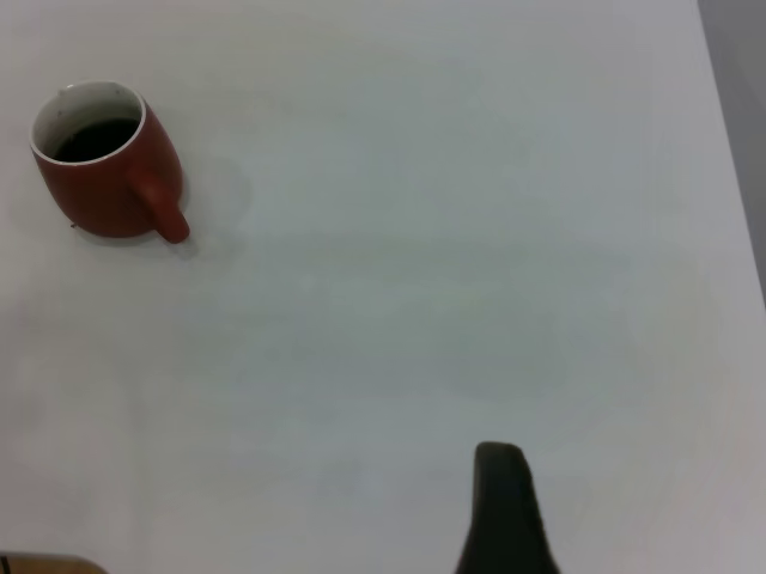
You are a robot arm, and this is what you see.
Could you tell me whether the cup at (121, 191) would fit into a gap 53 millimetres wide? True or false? False
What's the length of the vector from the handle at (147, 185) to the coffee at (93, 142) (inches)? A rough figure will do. 2 inches
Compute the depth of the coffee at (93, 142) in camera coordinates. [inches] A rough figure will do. 19 inches
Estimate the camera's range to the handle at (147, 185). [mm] 483 millimetres
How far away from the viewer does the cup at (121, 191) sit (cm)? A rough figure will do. 48 centimetres
